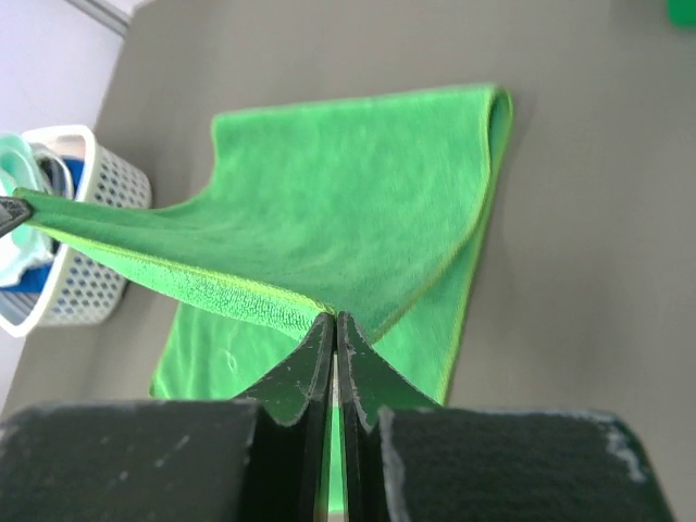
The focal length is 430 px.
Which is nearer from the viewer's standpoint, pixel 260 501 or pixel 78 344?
pixel 260 501

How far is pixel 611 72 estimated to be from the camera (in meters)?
0.23

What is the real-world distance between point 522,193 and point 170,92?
0.50 m

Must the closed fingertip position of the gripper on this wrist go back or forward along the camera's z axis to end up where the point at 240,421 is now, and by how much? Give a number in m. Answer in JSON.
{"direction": "back", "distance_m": 0.116}

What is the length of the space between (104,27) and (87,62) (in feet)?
0.24

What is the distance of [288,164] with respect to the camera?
0.37 m

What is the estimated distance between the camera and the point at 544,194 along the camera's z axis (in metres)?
0.24

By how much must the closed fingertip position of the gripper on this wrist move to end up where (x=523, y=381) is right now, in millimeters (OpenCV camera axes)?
(96, 41, 74)

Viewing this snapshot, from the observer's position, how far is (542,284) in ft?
0.75

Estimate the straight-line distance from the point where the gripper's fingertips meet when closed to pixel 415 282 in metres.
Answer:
0.12

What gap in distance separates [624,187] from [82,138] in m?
0.53

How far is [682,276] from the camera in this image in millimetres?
193

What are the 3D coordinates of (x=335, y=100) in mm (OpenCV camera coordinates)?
(-11, -139, 360)

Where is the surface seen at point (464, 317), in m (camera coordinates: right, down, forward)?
(0.069, 0.031, 0.250)

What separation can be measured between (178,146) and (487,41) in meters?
0.38

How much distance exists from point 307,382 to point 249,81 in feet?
1.43

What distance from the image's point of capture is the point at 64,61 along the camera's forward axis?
723 mm

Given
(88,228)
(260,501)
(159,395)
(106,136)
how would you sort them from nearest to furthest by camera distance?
(260,501)
(88,228)
(159,395)
(106,136)

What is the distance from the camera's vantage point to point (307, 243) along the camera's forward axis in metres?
0.31

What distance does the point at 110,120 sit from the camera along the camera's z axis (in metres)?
0.67

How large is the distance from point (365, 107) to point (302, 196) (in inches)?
3.34

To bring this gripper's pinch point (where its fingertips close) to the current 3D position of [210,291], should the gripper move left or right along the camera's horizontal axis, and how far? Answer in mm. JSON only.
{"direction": "left", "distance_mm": 59}

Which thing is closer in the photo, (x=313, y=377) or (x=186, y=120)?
(x=313, y=377)

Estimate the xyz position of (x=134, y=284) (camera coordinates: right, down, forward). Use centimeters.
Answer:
(-25.2, 2.3, 49.9)

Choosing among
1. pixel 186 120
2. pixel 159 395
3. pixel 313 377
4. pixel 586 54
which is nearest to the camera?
pixel 313 377

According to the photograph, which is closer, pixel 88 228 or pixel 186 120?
pixel 88 228

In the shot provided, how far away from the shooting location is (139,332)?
18.29 inches
